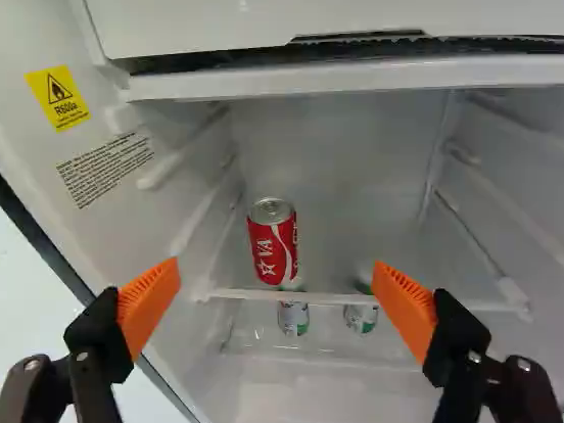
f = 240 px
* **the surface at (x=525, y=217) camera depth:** 269 mm
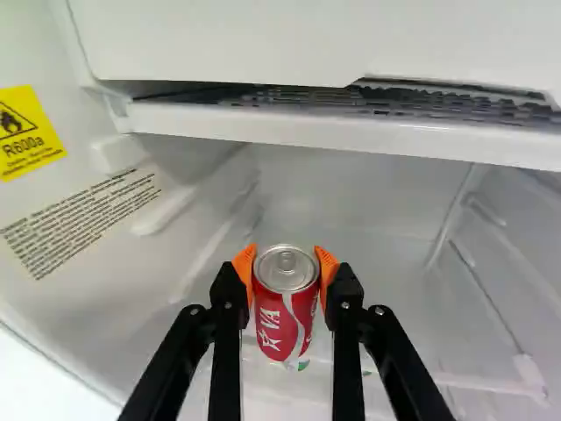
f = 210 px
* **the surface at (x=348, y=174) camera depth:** 392 mm
